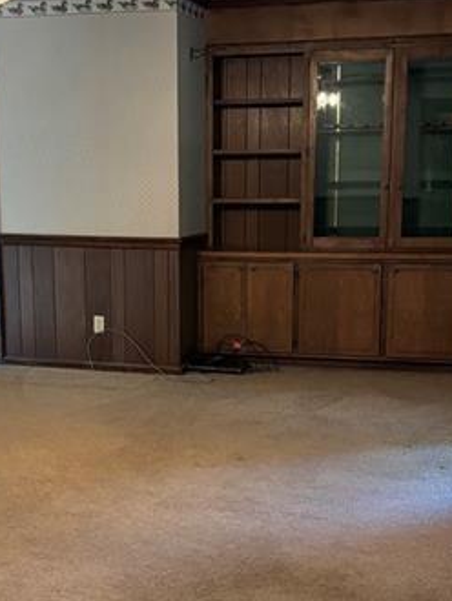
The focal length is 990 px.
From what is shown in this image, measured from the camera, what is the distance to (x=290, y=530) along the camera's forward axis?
354cm

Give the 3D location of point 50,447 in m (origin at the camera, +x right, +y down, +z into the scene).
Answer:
(-0.84, 0.70, 4.62)

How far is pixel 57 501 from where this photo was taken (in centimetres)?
384

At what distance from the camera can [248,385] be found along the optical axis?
5.97 meters

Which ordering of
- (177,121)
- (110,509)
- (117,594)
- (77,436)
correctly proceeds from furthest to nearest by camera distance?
(177,121), (77,436), (110,509), (117,594)

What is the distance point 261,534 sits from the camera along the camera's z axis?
11.5 ft

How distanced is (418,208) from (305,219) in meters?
0.72

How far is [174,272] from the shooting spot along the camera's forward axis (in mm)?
6301

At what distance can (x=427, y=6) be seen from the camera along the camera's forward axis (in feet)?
20.5

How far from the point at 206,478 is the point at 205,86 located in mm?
3325

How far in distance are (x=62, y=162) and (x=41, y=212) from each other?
1.17ft

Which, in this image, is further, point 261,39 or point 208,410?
point 261,39

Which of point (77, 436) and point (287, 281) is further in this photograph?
point (287, 281)

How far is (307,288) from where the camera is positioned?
21.5 feet

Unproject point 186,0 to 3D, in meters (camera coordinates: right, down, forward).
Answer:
(-0.25, -1.81, 6.22)

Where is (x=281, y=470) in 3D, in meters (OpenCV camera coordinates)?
(0.24, 0.74, 4.26)

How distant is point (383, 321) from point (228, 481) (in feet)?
8.48

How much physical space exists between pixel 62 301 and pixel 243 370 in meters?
1.30

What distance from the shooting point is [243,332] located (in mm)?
6671

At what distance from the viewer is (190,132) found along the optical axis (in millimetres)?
6441

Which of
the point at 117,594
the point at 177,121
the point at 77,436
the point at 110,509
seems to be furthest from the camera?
the point at 177,121

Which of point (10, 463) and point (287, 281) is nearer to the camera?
point (10, 463)

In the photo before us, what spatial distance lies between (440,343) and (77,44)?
295 cm
